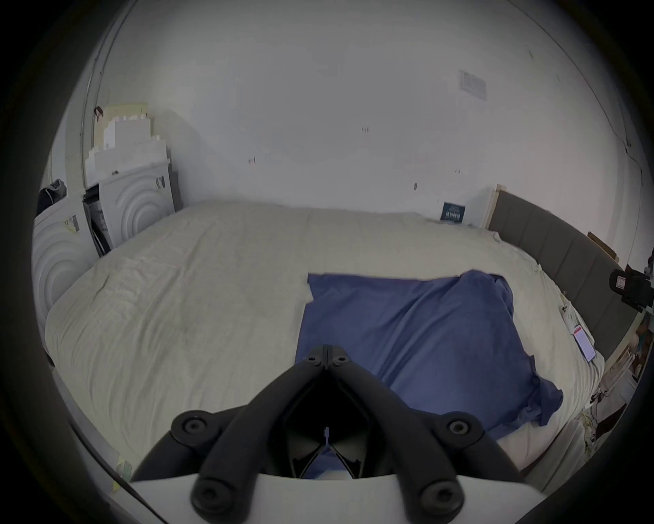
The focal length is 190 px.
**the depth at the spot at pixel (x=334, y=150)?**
956 mm

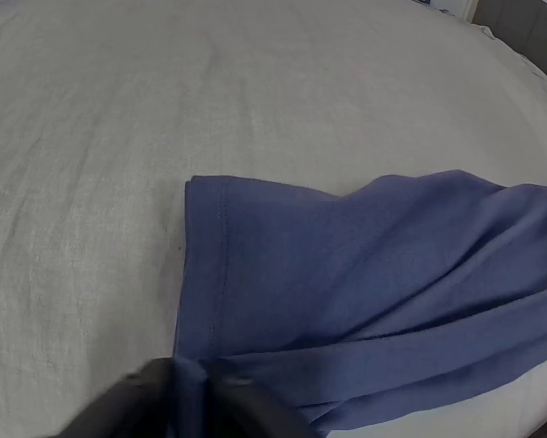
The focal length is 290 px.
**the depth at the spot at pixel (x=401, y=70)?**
326 mm

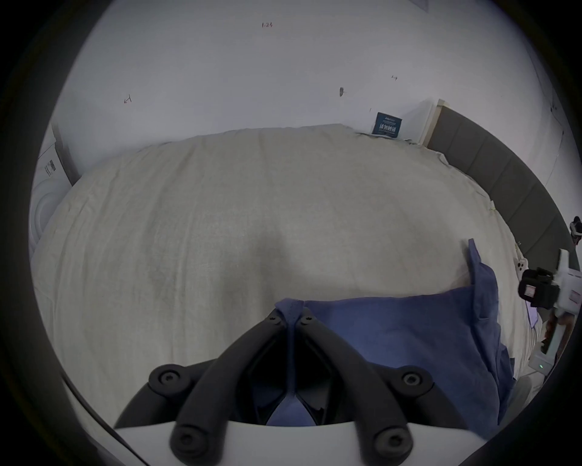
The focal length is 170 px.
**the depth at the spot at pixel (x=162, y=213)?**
265 mm

